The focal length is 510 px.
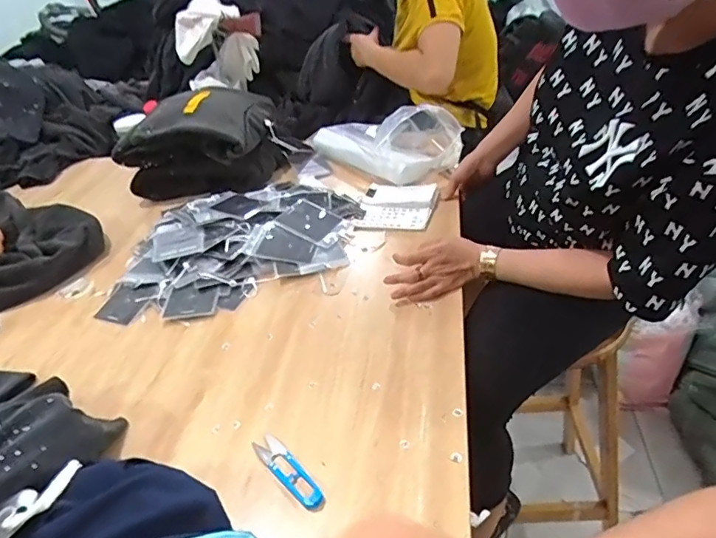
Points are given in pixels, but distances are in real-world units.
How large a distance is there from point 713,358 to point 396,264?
996 mm

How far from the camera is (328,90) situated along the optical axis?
1.417 metres

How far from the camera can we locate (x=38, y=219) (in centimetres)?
104.0

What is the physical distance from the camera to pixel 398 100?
1350 millimetres

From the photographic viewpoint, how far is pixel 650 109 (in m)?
0.526

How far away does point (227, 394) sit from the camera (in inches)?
26.80

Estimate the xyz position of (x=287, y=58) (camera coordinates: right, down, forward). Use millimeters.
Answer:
(-239, -713, 1737)

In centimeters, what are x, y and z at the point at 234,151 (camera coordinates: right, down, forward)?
(-25.8, -24.4, 106.6)

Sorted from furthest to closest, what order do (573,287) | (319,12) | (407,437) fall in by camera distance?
1. (319,12)
2. (573,287)
3. (407,437)

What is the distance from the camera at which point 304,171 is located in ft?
3.786

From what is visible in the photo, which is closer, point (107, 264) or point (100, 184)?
point (107, 264)

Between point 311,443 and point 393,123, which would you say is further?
point 393,123

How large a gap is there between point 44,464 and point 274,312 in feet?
1.199

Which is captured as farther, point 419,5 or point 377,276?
point 419,5

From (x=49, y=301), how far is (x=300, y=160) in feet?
2.010

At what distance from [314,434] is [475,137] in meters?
1.048

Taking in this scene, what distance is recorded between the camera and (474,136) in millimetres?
1403

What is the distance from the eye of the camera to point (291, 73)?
174.7 centimetres

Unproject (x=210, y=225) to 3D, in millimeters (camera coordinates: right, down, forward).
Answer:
(-273, -80, 947)

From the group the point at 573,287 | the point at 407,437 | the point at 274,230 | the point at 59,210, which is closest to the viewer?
the point at 407,437

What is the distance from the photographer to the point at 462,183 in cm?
100.4

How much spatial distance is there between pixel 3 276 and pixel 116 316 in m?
0.236

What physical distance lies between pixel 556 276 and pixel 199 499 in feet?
1.672
